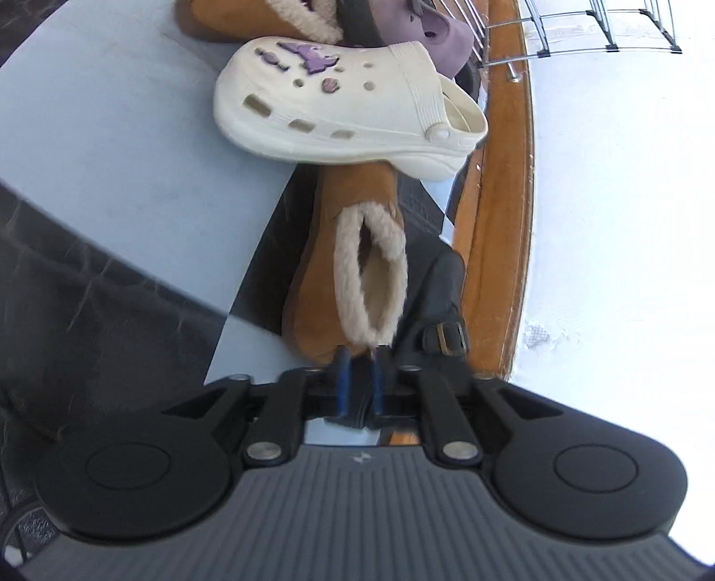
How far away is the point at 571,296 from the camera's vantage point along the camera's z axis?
47.0 cm

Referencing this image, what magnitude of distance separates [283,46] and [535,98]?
71.2 centimetres

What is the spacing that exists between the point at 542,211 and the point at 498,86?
1.358 feet

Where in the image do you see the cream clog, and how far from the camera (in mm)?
(340, 112), 201 mm

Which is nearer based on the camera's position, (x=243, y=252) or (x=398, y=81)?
(x=398, y=81)

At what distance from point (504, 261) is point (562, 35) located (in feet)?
2.530

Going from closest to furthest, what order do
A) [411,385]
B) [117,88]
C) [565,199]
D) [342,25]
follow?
[411,385] < [117,88] < [342,25] < [565,199]

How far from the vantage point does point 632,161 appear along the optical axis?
1.505 ft

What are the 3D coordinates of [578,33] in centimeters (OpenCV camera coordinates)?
(63.5, -71.7, 61.5)

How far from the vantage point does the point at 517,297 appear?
0.524 metres

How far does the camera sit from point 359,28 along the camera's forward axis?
209 millimetres

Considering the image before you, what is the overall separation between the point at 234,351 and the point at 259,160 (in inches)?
6.12

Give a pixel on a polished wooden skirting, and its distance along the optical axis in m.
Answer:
(505,224), 0.585 m

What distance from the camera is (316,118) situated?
19.7 centimetres

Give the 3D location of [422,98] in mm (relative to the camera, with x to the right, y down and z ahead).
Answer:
(42, -125, 207)

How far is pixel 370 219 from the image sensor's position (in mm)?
242

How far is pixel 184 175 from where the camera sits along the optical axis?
207 millimetres

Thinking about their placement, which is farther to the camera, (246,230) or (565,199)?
(565,199)

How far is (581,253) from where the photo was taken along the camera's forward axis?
48.3cm
